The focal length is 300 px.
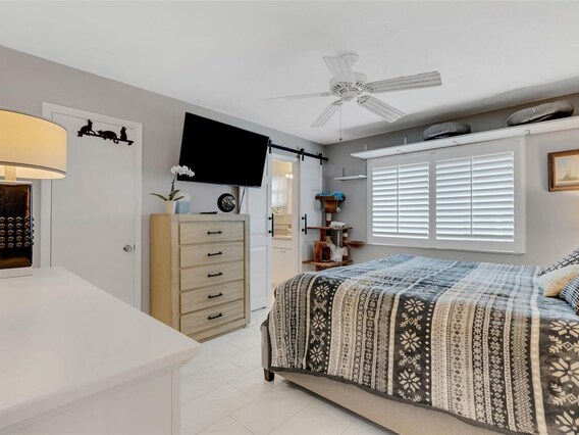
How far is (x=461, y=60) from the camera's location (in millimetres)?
2399

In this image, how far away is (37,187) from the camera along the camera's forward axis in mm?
2411

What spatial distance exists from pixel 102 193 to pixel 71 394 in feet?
8.68

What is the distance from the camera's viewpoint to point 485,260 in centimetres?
358

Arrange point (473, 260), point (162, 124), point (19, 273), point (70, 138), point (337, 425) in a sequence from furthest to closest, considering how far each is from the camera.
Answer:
point (473, 260) > point (162, 124) > point (70, 138) > point (337, 425) > point (19, 273)

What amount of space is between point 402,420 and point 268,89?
280cm

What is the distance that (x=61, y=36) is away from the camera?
212 centimetres

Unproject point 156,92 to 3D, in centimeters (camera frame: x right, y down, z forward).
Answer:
(-133, -125, 304)

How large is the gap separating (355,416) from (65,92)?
10.7 feet

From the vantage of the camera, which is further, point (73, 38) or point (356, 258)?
point (356, 258)

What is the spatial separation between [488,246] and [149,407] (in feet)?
12.8

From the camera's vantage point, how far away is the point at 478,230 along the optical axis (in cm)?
356

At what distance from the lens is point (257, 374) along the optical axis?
7.86ft

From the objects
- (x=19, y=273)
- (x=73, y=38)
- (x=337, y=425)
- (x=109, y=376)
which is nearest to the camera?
(x=109, y=376)

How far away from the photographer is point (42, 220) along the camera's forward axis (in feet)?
7.96

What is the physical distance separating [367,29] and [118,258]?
9.16ft

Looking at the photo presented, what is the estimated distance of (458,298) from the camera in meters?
1.62

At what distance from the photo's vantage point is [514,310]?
1.43 m

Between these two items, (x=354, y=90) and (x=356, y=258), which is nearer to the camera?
(x=354, y=90)

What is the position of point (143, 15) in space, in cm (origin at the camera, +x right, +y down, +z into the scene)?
(-91, -126, 190)

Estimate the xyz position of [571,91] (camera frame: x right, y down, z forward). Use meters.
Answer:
(2.79, -1.25, 2.95)

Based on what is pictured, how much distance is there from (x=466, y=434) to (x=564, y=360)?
1.82 feet

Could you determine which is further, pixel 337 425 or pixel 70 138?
pixel 70 138
